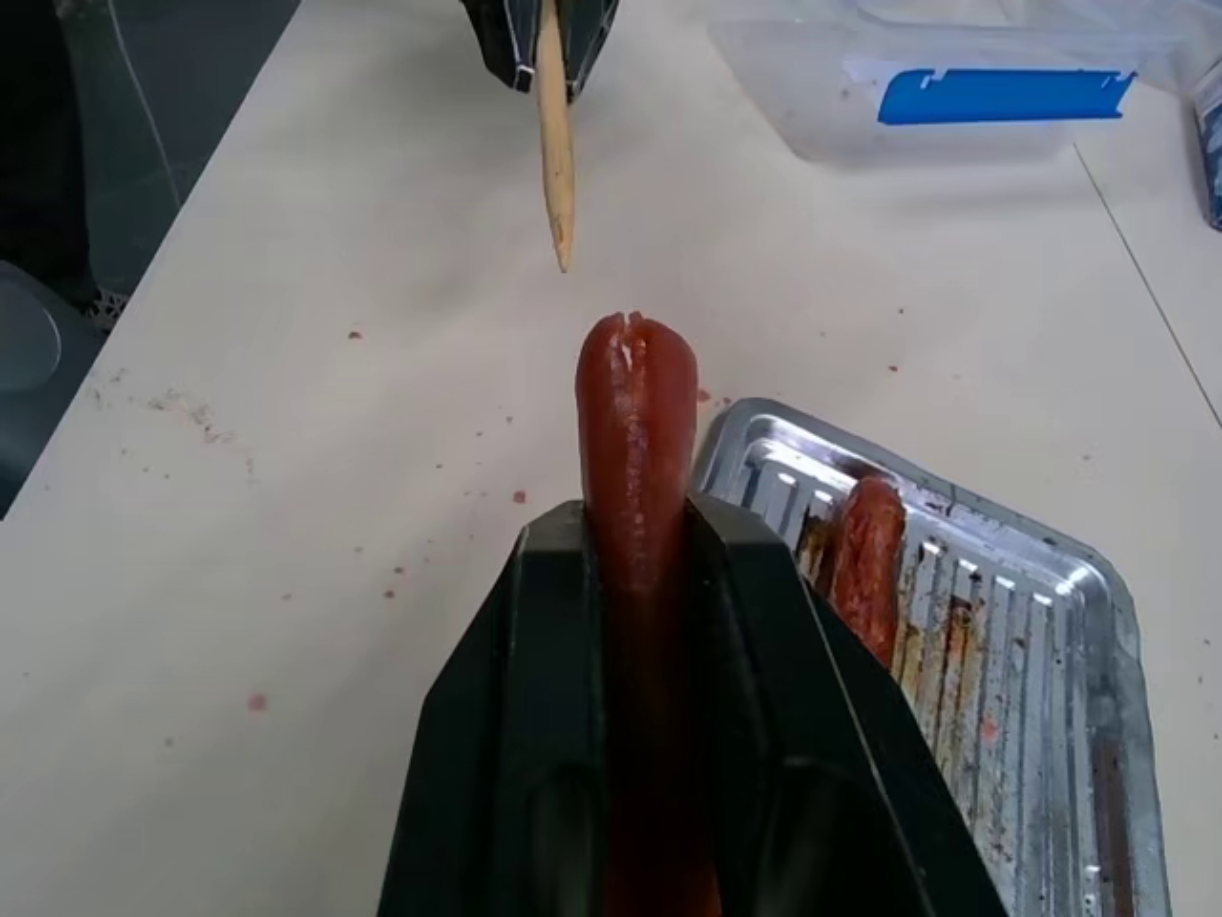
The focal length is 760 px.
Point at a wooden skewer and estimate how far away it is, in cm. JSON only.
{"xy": [548, 56], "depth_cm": 14.2}
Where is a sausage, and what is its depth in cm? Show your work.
Location: (871, 520)
Edge pixels: (832, 568), (895, 573)
Apparent size = √((895 - 832)² + (573 - 568)²) = 63 px
True size ≈ 1.6 cm
Depth = focal length × true size / apparent size = 760 × 1.6 / 63 = 19.3 cm
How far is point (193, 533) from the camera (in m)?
0.185
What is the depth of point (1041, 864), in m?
0.180
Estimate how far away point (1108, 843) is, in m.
0.184
